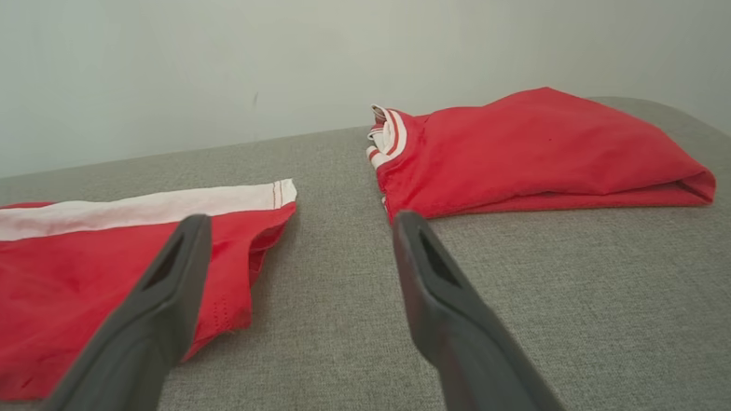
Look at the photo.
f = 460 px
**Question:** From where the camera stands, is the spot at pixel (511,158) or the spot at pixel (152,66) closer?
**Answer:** spot at pixel (511,158)

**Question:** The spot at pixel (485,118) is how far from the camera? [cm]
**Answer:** 34.8

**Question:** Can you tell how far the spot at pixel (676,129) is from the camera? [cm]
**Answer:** 39.8

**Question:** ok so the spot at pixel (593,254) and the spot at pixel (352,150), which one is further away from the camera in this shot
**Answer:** spot at pixel (352,150)

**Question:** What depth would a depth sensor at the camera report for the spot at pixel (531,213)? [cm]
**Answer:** 29.3

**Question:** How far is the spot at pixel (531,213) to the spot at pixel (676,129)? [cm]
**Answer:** 19.7

